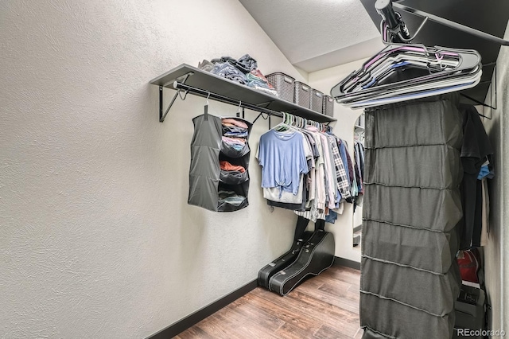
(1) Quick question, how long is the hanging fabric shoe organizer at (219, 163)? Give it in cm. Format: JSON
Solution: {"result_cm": 65.5}
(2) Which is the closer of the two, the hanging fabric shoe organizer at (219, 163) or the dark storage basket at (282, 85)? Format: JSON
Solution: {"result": "hanging fabric shoe organizer"}
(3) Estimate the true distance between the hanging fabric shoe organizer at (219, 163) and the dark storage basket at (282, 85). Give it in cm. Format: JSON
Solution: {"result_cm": 104.0}
